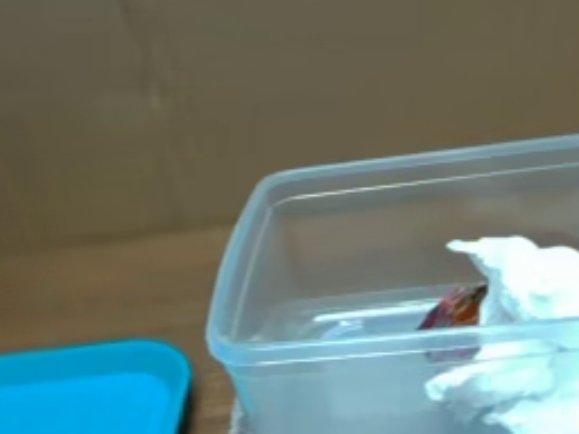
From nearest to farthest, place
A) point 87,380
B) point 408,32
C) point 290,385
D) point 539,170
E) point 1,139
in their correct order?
point 290,385 < point 539,170 < point 87,380 < point 408,32 < point 1,139

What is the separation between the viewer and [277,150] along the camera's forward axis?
62.5cm

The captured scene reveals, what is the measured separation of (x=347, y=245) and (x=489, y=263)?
4.69 inches

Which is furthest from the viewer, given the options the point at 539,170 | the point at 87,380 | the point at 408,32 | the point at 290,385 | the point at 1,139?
the point at 1,139

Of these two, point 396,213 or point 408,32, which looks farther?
point 408,32

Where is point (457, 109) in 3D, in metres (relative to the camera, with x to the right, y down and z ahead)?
(0.139, -0.088, 0.595)

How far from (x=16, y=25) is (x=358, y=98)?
27.7cm

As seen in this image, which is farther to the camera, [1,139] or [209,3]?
[1,139]

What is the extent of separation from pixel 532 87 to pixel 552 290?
10.65 inches

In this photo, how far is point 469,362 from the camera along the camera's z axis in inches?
11.04

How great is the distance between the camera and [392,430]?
0.990 ft

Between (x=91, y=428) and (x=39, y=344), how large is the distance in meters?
0.125

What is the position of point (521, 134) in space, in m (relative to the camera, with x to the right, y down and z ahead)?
(0.193, -0.069, 0.600)

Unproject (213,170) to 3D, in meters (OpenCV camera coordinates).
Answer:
(-0.063, -0.039, 0.637)

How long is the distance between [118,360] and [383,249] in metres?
0.180

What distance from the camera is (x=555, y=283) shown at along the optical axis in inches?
14.46

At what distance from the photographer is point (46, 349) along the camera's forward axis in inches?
18.71

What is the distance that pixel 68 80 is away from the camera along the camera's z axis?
2.018ft

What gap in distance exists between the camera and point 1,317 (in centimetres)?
57.4

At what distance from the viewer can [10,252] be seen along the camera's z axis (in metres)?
0.689

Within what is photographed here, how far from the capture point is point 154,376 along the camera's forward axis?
455 mm

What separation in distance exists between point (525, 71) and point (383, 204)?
8.60 inches

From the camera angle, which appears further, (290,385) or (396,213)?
(396,213)
